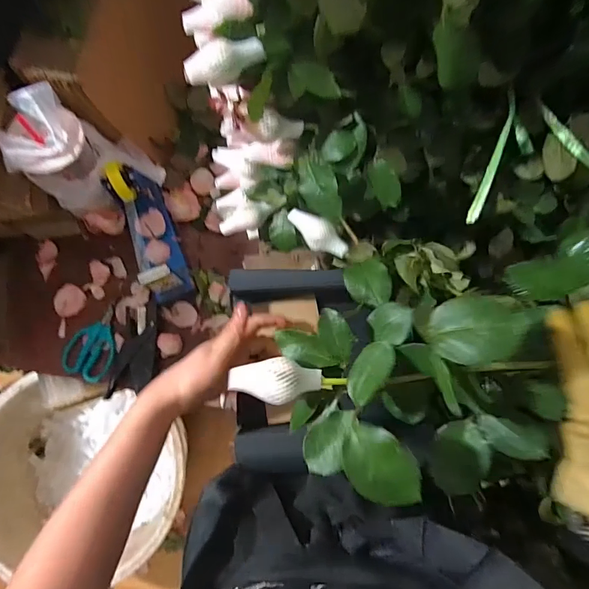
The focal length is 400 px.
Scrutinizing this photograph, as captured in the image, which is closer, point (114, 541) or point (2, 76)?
point (114, 541)

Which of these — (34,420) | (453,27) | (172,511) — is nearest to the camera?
(453,27)

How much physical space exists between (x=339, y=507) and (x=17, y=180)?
1.765 ft

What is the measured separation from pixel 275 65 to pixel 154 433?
365 mm

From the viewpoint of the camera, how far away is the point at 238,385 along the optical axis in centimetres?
34.1

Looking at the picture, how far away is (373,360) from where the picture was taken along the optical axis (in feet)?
1.104

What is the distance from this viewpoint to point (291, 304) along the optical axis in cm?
49.9

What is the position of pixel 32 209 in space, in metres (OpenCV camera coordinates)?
(-0.341, -0.110, 0.522)

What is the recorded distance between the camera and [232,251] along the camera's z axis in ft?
2.134

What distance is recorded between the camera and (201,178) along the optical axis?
659mm

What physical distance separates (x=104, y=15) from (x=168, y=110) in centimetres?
15.4

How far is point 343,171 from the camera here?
17.33 inches

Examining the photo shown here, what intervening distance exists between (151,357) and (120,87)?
38.5 cm

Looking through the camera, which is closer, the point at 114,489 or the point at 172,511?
the point at 114,489

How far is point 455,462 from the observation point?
0.366 metres

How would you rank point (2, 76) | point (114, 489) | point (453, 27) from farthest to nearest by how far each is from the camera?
point (2, 76), point (114, 489), point (453, 27)

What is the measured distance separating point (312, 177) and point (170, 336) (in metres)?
0.328

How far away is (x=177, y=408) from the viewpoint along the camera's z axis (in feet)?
1.271

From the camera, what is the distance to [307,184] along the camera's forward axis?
17.61 inches

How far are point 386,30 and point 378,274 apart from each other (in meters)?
0.219

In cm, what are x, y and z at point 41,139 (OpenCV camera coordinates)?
(-30.1, -18.5, 47.9)

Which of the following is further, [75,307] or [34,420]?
[34,420]

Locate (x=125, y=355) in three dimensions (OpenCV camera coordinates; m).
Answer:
(-0.247, 0.089, 0.590)
